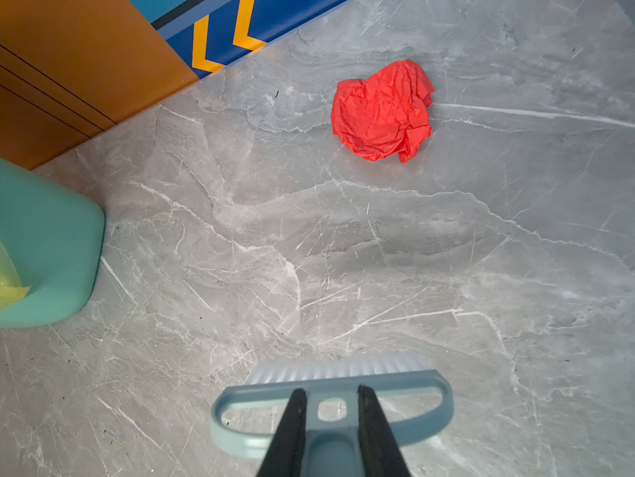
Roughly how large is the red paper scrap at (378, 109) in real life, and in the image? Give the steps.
Real size ≈ 10.2 cm
Endpoints: (332, 107), (428, 112)
Size in the image = sqrt((428 - 332)^2 + (112 - 107)^2) = 96 px
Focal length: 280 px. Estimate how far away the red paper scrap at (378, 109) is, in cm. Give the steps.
Distance from the camera = focal length * real size / size in the image = 280 * 10.2 / 96 = 29.8 cm
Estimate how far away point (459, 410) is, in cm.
22.8
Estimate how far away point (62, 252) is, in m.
0.378
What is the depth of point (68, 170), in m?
0.529
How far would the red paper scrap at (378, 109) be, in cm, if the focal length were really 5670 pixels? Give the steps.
Distance from the camera = focal length * real size / size in the image = 5670 * 10.2 / 96 = 602.4 cm
